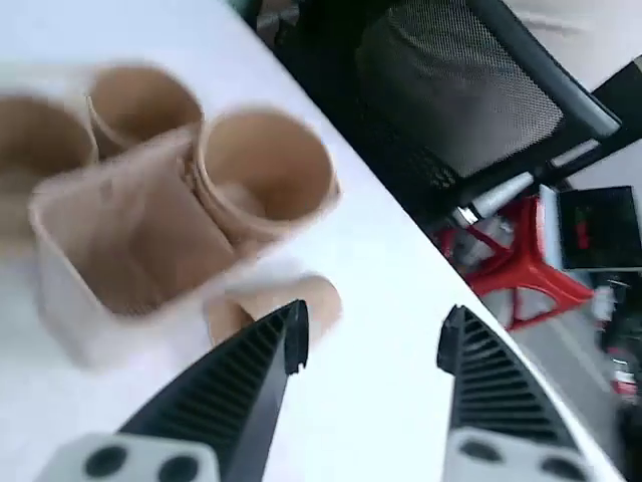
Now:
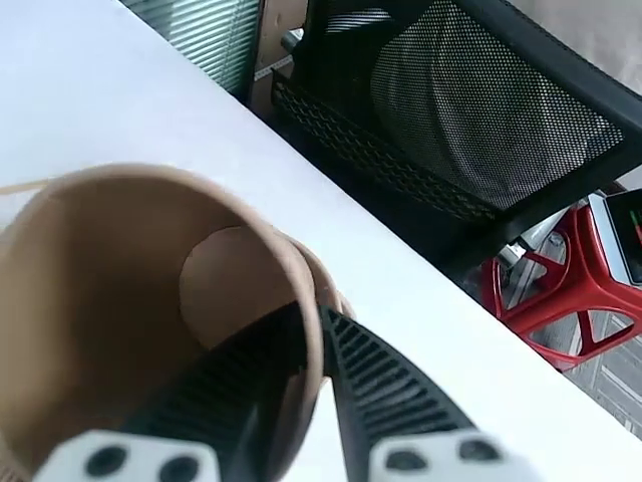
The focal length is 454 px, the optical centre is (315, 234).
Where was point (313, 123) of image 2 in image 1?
[309, 71]
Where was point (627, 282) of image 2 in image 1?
[558, 268]
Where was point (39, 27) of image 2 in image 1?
out of view
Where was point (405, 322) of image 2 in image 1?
[366, 247]
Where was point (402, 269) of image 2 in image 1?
[371, 205]
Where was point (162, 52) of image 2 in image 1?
out of view
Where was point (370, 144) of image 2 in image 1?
[358, 99]
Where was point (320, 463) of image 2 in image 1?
hidden
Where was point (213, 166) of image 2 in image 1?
[222, 86]
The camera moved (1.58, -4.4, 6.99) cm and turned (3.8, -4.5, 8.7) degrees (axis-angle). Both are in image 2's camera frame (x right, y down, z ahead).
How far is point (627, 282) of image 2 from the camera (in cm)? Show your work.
Same point in image 1: (558, 268)
Lens distortion: small
Without the rotation = (558, 268) rotated by (-3.8, 4.5, -8.7) degrees = (612, 259)
Parallax in y = 259 − 282 = -23 px
Pixels from centre = 259 − 234 = 25 px
Depth = (focal length × move down − pixels from centre × move ahead) / parallax = (454 × (-4.4) − 25 × 6.99) / (-23) = (-1997.6 − 174.75) / (-23) = -2172.35 / (-23) = 94.5 cm
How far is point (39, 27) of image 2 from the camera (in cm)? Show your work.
Same point in image 1: out of view, so can't triangulate
Depth ≈ 40.6 cm
